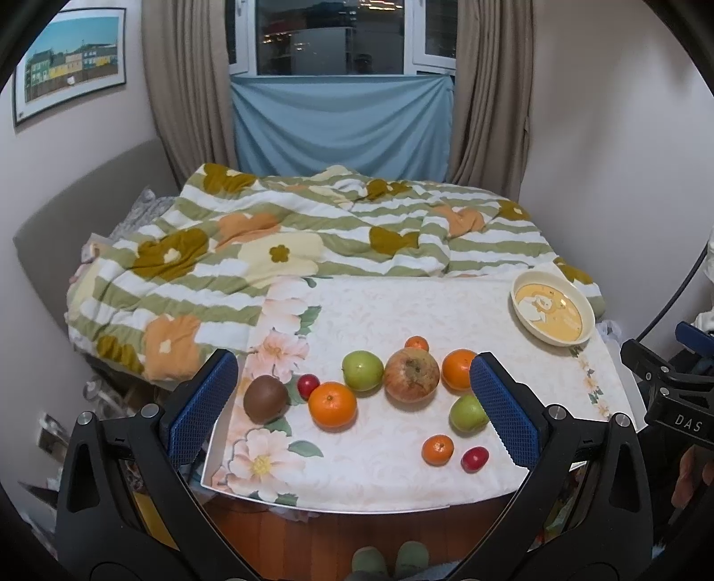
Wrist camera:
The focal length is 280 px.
Query: If the kiwi were shoved straight away from the brownish-red apple at pixel 412,374, which way would it slide in the camera's view, left or right?
Result: left
Query: If a tool sweeps the kiwi rightward in the camera image, does the kiwi get closer to the brownish-red apple at pixel 412,374?
Result: yes
